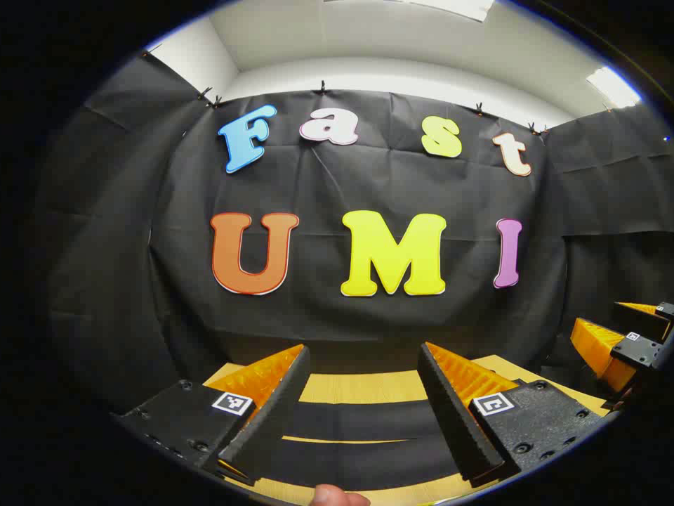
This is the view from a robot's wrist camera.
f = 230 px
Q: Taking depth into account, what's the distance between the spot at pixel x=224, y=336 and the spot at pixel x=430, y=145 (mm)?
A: approx. 1030 millimeters
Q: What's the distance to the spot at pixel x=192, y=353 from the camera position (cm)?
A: approx. 66.1 centimeters
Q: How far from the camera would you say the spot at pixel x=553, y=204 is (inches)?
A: approx. 22.1 inches
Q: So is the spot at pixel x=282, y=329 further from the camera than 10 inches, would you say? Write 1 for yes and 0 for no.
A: 1
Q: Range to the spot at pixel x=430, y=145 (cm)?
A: approx. 66.4 centimeters
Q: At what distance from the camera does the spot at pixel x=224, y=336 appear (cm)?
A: approx. 64.7 centimeters
